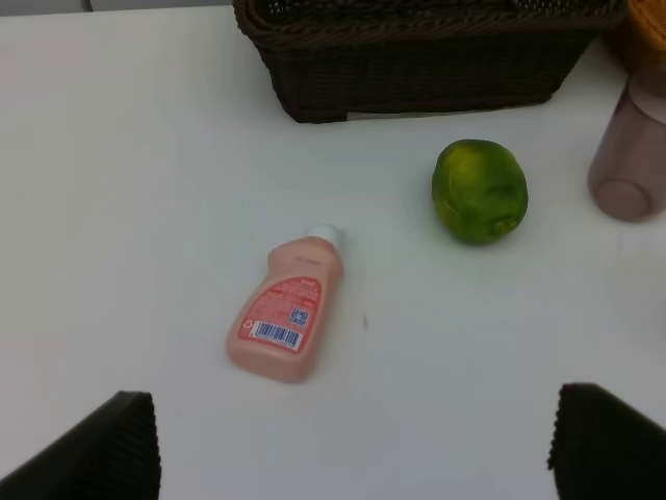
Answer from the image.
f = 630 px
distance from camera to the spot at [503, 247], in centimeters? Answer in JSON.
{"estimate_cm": 45.8}

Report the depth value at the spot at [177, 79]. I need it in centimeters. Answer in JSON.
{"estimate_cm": 56.8}

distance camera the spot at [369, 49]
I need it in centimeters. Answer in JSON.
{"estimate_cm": 45.3}

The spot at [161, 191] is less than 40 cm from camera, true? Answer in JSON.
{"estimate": false}

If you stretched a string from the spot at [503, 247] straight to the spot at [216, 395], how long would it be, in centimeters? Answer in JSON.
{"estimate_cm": 22.5}

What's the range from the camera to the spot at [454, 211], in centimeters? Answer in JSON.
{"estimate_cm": 42.5}

